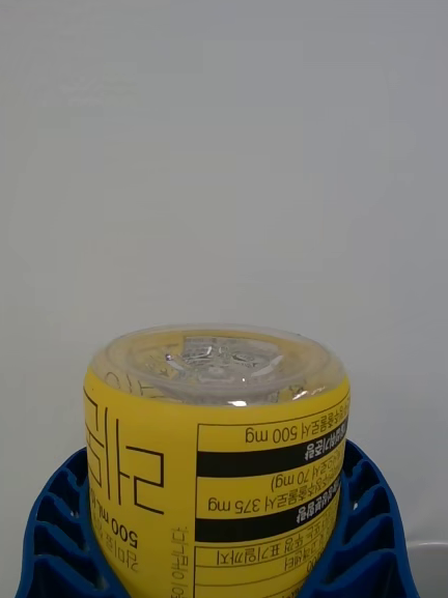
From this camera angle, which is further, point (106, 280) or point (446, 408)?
point (446, 408)

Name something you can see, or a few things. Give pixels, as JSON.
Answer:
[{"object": "PET bottle", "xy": [218, 461]}]

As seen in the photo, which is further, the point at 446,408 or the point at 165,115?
the point at 446,408

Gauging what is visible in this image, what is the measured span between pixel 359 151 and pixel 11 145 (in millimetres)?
219

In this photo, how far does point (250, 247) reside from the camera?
26.0 cm

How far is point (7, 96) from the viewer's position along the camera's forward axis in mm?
242

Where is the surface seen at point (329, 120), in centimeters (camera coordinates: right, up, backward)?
(6.9, 11.7, -27.0)

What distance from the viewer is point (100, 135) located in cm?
24.7

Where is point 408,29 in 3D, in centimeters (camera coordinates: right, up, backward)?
(11.9, 17.5, -26.7)

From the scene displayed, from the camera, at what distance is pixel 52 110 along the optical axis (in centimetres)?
24.5

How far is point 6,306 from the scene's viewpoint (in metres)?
0.244

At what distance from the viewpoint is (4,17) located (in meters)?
0.242

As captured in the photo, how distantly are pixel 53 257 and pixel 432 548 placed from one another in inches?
13.46

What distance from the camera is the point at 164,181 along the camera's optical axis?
0.830 feet

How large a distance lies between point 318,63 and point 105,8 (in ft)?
0.449

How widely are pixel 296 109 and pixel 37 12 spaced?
16.7 cm

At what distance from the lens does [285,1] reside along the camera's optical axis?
260mm

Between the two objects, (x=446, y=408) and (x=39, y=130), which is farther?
(x=446, y=408)
